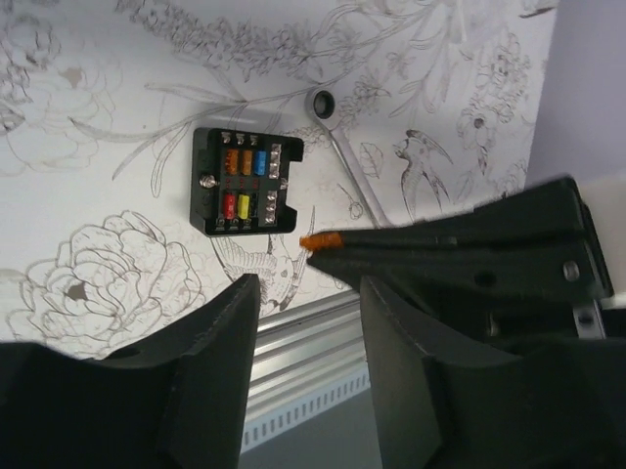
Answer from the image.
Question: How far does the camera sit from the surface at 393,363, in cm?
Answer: 8.8

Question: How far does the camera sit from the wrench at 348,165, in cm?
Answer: 40.7

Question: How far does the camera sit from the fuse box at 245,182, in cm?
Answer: 32.1

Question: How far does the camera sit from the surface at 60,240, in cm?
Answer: 27.3

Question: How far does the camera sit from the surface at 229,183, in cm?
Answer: 31.2

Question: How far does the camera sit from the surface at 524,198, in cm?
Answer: 17.8

